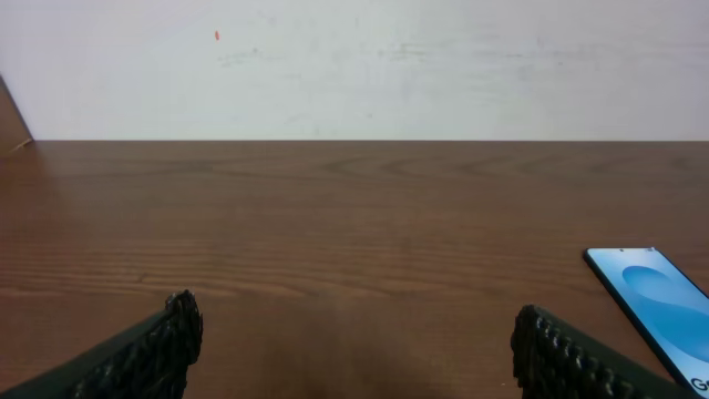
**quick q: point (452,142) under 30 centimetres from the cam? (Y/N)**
N

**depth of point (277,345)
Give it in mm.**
283 millimetres

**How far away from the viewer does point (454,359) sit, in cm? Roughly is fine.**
27 centimetres

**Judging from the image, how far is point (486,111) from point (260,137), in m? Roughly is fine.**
0.39 metres

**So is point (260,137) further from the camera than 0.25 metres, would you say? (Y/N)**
Y

